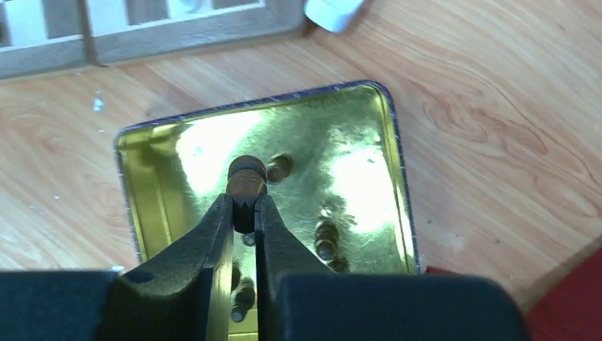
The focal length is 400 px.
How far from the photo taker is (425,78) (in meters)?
0.27

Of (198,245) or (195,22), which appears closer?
(198,245)

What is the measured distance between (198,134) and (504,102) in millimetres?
207

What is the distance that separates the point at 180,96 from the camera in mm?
283

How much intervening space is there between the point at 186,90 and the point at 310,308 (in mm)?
273

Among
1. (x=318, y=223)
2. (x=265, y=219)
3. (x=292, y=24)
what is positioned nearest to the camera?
(x=265, y=219)

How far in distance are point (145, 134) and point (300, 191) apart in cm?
11.3

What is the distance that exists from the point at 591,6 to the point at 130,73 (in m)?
0.30

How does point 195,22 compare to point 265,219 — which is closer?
point 265,219

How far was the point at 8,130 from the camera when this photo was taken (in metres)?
0.30

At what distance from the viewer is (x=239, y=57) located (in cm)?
27.5

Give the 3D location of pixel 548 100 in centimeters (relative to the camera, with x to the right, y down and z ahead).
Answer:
(15.6, -4.5, 26.4)

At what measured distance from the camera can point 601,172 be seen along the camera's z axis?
0.886 ft

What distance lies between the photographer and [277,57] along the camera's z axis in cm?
27.3

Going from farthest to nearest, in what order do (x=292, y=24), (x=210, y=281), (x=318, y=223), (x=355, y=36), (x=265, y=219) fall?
(x=318, y=223), (x=355, y=36), (x=292, y=24), (x=265, y=219), (x=210, y=281)

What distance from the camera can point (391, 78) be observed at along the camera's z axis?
0.27 meters

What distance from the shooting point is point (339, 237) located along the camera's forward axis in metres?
0.29

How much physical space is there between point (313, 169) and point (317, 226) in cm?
4.2

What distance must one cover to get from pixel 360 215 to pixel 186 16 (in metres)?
0.18

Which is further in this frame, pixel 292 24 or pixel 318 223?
pixel 318 223

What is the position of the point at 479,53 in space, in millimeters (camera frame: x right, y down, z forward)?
(114, -76, 262)

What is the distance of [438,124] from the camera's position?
0.895 feet

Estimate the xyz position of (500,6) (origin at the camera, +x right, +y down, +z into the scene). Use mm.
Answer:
(125, -103, 256)
